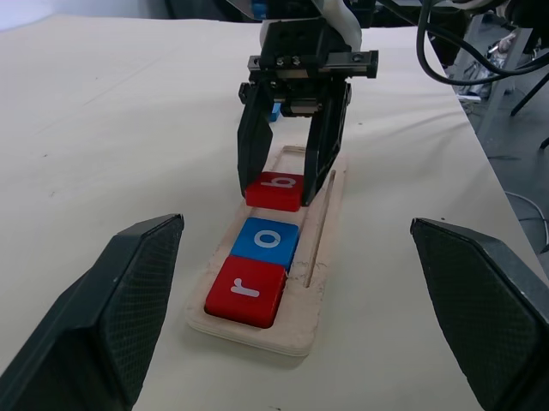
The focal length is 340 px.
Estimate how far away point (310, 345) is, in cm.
15.3
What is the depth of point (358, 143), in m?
0.313
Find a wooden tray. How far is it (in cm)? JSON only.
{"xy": [290, 337], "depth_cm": 15.5}
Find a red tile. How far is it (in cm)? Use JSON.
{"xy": [244, 294], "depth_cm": 16.4}
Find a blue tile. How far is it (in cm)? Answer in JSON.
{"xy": [266, 240], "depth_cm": 18.9}
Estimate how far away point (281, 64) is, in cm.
19.2
